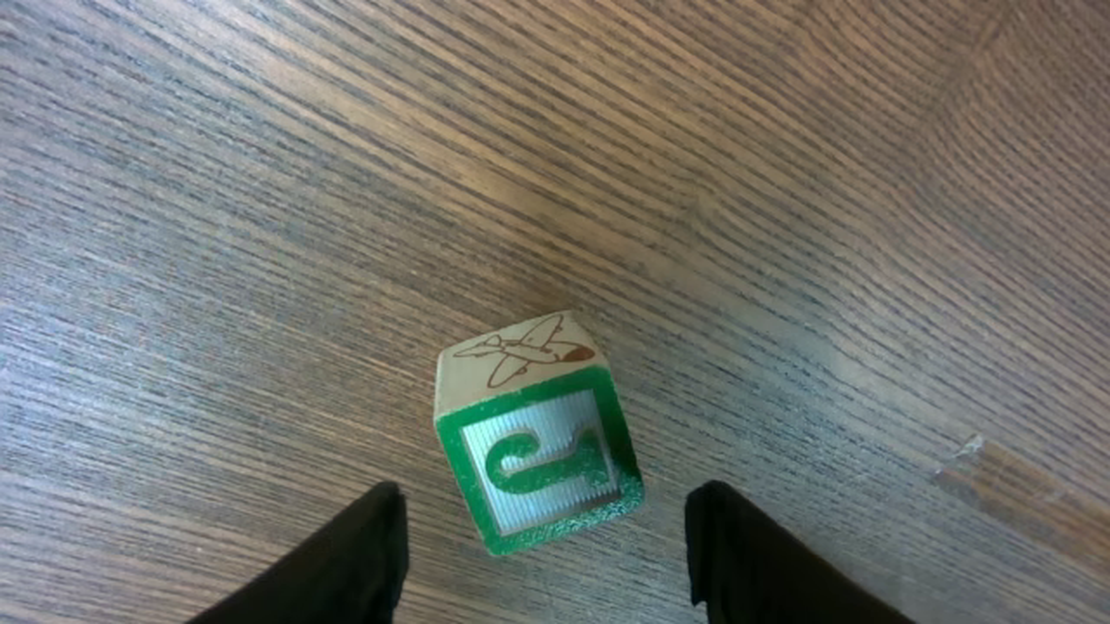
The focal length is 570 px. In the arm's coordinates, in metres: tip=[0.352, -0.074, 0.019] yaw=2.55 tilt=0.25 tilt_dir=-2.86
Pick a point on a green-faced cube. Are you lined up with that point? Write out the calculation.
Green-faced cube: at (529, 416)
Spot straight below the gripper: (551, 512)
Error right in the picture ≈ -0.003 m
Error up in the picture ≈ 0.017 m
Picture right, in the arm's axes = (cos(yaw), sin(yaw)) = (cos(2.55), sin(2.55)) = (-0.830, 0.558)
Picture up, in the arm's axes = (-sin(yaw), cos(yaw)) = (-0.558, -0.830)
Move = error right × picture right + error up × picture up = -0.003 × (-0.830, 0.558) + 0.017 × (-0.558, -0.830) = (-0.007, -0.016) m
Goal = tip + move = (0.352, -0.074) + (-0.007, -0.016) = (0.345, -0.090) m
Length of the move = √((-0.007)² + (-0.016)²) = 0.017 m
Lined up (within 0.02 m)? 0.017 < 0.02, so yes
